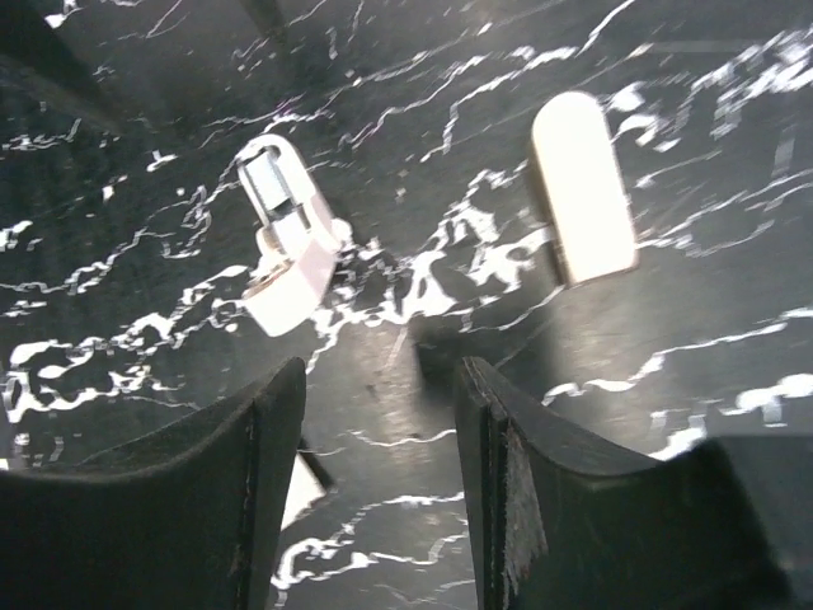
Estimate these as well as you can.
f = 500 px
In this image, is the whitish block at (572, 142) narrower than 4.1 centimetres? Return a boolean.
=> True
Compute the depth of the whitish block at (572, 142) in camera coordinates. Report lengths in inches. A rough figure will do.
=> 7
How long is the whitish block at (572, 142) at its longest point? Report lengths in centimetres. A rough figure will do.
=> 6
